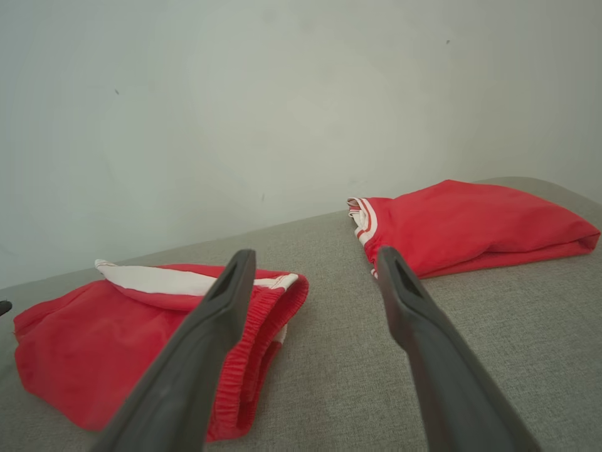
Question: State how much farther from the camera the spot at pixel x=37, y=112 is than the spot at pixel x=546, y=374. Measure in centimetres. Answer in JSON.
Answer: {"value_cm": 33.6}

Question: How do the spot at pixel x=236, y=414 and the spot at pixel x=68, y=16 compare, which is closer to the camera? Answer in JSON.
Answer: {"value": "spot at pixel x=236, y=414"}

Question: Tell me the distance from the viewpoint to the spot at pixel x=443, y=114. Measure in centimetres. Answer in JSON.
Answer: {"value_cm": 49.5}

